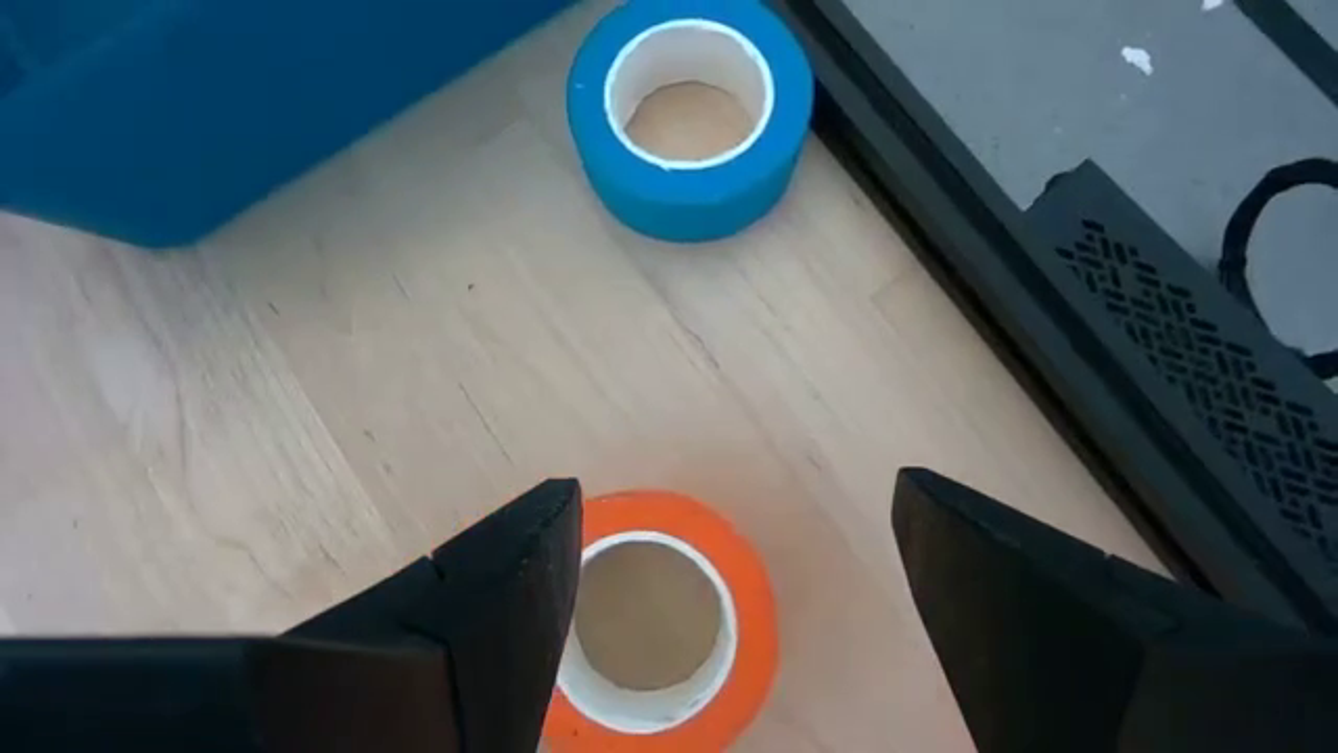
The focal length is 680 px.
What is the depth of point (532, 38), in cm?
20.2
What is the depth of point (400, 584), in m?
0.07
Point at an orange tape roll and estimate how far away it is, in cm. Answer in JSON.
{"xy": [684, 718], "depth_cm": 14.4}
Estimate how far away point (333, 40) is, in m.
0.15
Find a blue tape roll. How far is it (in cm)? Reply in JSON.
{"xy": [661, 42], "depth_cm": 17.4}
